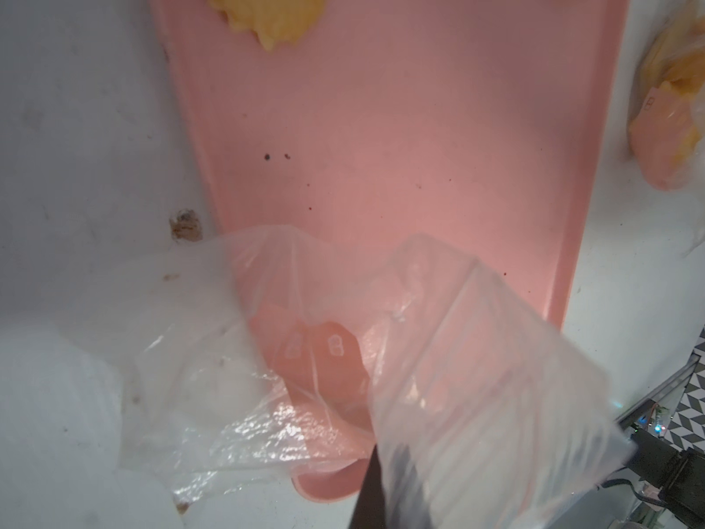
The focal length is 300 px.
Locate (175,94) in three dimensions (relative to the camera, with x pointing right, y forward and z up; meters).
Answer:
(-0.055, 0.099, 0.050)

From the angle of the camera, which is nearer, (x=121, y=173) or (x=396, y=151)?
(x=121, y=173)

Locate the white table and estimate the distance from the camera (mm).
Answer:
[42, 138], 90 mm

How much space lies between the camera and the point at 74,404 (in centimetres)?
11.1

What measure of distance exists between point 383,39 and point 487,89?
6.1 cm

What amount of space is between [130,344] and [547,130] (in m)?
0.233

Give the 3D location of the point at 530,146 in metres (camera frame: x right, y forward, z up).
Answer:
(0.106, 0.172, 0.065)

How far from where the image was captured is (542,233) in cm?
20.3

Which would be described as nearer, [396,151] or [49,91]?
[49,91]

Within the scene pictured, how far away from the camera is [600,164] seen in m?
0.211

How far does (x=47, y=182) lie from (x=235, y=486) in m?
0.146

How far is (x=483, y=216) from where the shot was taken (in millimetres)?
172

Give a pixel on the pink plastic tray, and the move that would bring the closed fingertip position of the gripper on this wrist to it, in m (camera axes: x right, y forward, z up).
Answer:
(385,138), offset (0.009, 0.039, 0.106)

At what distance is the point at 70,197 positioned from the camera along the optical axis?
96 millimetres

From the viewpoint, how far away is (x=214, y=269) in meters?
0.118

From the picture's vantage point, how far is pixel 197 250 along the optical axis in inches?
4.48

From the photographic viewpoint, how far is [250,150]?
0.112 metres

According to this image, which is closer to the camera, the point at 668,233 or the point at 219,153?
the point at 219,153

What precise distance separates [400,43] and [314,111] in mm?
45
